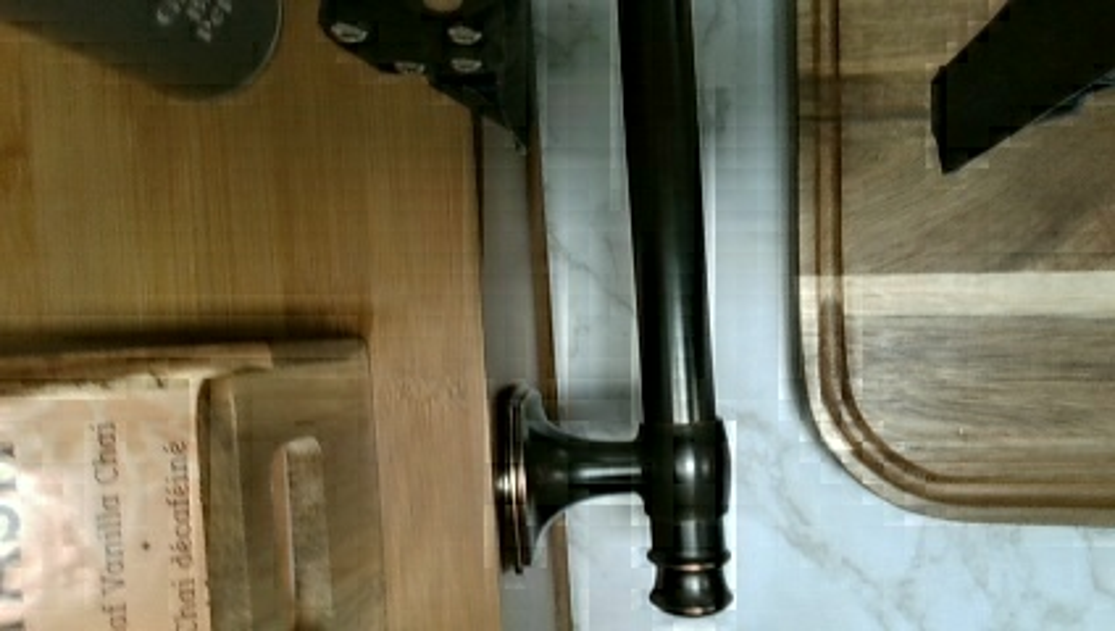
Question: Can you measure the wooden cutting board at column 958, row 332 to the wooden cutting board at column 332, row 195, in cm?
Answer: 21.7

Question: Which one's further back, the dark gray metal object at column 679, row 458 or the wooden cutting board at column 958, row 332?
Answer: wooden cutting board

